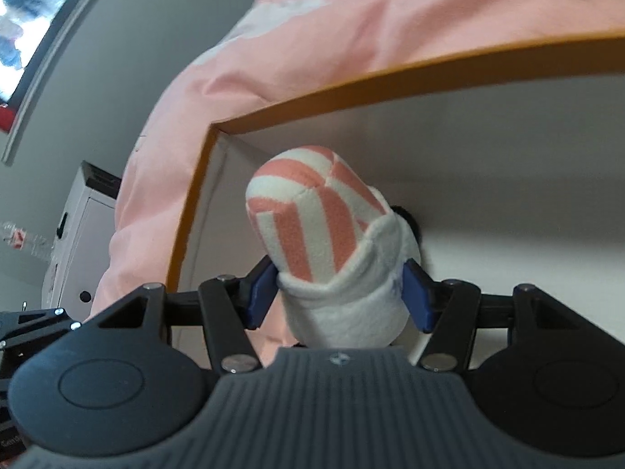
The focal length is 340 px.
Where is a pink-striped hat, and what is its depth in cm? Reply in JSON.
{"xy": [319, 233], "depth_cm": 11.7}
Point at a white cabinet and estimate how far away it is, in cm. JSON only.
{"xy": [79, 238], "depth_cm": 57.5}
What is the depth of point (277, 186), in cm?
11.9
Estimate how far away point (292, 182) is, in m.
0.118
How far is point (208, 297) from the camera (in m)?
0.084
